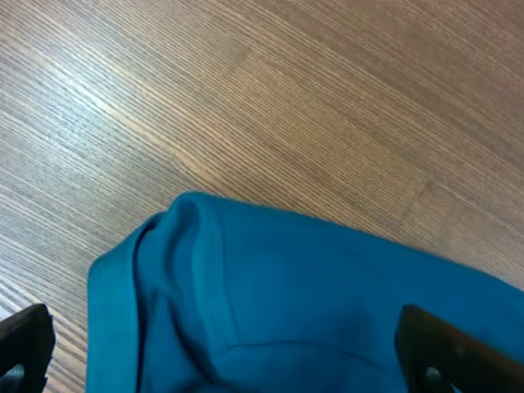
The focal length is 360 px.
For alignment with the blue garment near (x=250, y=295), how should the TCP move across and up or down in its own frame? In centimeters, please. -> right: 1.6, down: 9.3
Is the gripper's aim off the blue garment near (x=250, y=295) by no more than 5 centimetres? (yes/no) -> no
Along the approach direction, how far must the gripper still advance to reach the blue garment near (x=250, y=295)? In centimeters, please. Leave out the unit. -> 11.6
